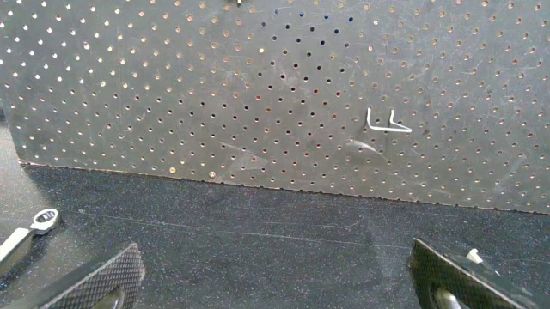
In this image, the wrench sits on the gripper's left.
The along-axis distance from the fingertips to the wrench works out to 6 in.
Horizontally, the grey perforated pegboard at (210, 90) is offset from the gripper to the left.
The along-axis distance from the fingertips to the grey perforated pegboard works out to 10 in.
